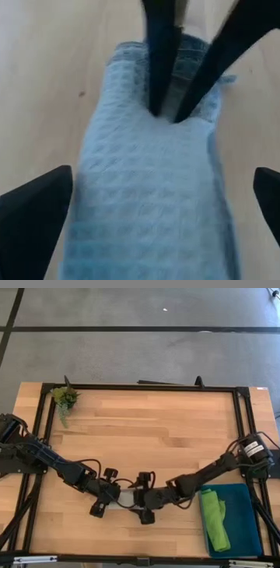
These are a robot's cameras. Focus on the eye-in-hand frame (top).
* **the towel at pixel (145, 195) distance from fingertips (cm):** 1.0
